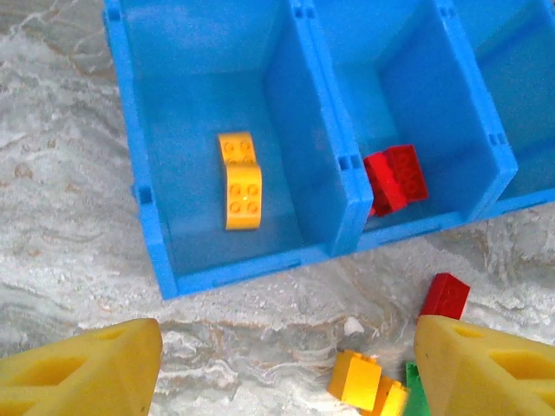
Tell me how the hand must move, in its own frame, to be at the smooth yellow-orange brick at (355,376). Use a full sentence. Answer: It's 0.063 m to the right, 0.194 m down and 0.140 m forward.
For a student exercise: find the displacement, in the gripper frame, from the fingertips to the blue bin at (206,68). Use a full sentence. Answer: In gripper coordinates, the offset from the fingertips to the blue bin at (206,68) is 0.084 m to the left, 0.051 m up and 0.317 m forward.
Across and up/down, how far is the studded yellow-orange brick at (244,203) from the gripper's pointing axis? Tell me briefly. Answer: Go 0.038 m to the left and 0.058 m down.
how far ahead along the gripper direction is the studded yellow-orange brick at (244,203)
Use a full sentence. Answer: Along where the gripper points, the separation between its tips and the studded yellow-orange brick at (244,203) is 0.213 m.
